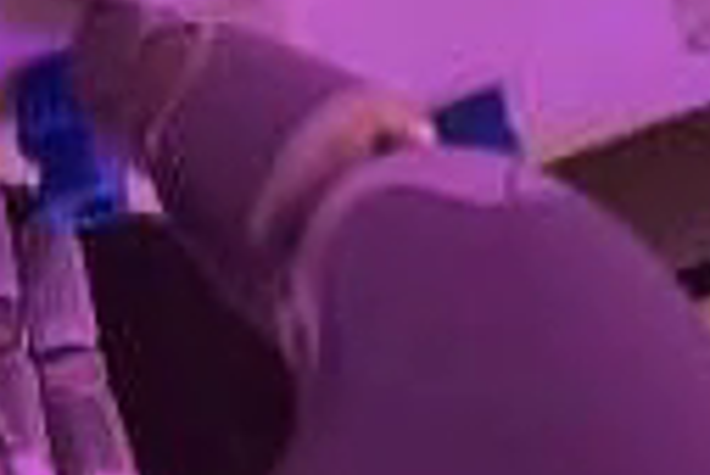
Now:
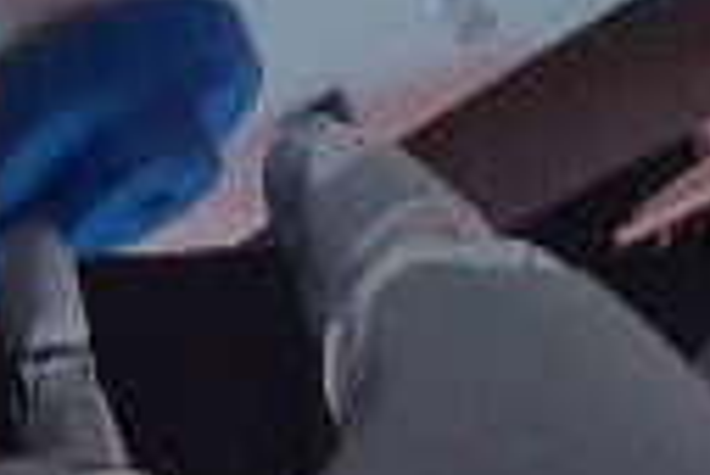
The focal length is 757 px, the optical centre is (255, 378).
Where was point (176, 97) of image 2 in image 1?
moved
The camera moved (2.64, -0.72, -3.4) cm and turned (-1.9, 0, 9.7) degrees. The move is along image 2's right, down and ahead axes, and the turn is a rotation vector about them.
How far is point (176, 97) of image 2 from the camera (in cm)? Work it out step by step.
In image 1: it moved, so can't triangulate
Depth ≈ 13.5 cm
